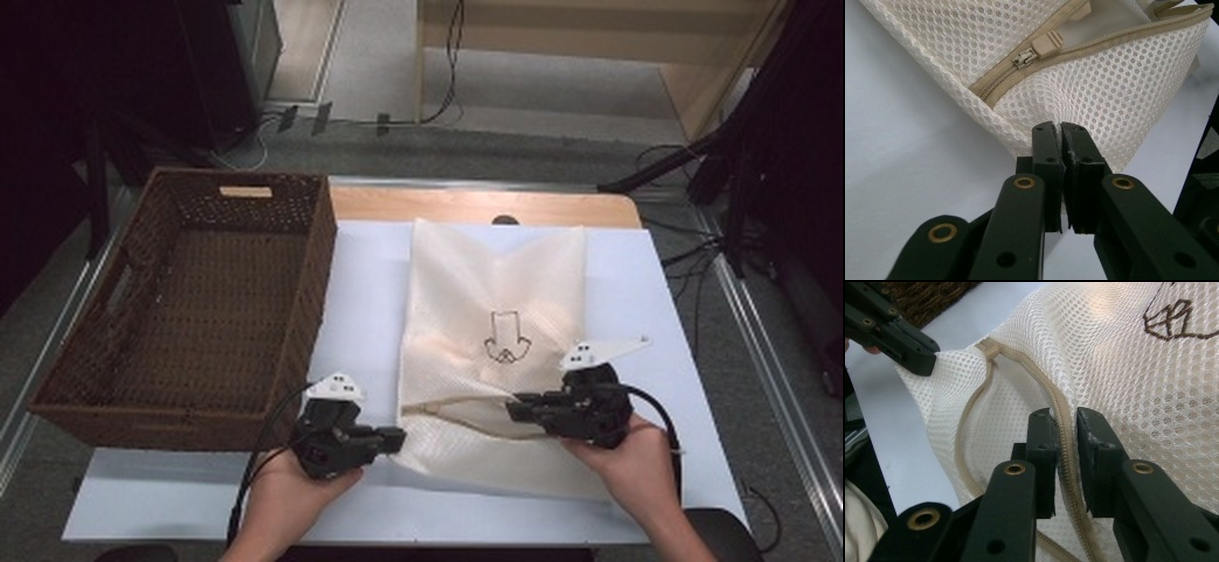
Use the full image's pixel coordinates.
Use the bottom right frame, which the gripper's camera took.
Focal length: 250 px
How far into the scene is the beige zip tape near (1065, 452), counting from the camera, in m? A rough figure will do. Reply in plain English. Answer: The beige zip tape near (1065, 452) appears at a camera distance of 0.10m.
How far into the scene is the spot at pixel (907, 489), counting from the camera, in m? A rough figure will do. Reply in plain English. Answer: The spot at pixel (907, 489) appears at a camera distance of 0.22m.
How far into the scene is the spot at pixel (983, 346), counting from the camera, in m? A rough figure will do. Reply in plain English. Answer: The spot at pixel (983, 346) appears at a camera distance of 0.19m.
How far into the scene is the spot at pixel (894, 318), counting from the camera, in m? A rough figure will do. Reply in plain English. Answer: The spot at pixel (894, 318) appears at a camera distance of 0.20m.
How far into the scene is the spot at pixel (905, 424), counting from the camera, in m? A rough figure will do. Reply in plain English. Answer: The spot at pixel (905, 424) appears at a camera distance of 0.25m.
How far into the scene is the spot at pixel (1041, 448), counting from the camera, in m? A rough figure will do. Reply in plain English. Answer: The spot at pixel (1041, 448) appears at a camera distance of 0.08m.
